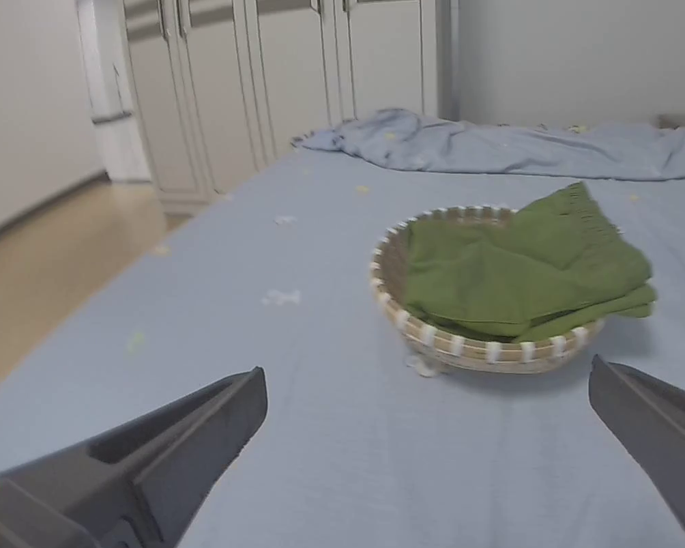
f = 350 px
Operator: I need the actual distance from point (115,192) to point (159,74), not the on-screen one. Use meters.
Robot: Close to 1.606 m.
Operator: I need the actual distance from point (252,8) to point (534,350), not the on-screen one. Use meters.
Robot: Close to 1.592 m.
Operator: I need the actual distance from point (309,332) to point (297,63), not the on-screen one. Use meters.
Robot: Close to 1.272 m.
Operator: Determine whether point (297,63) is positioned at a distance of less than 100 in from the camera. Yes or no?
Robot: yes
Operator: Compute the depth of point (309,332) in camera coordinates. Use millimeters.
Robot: It's about 432 mm away.
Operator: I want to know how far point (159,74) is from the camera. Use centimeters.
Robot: 153.6 cm or so.
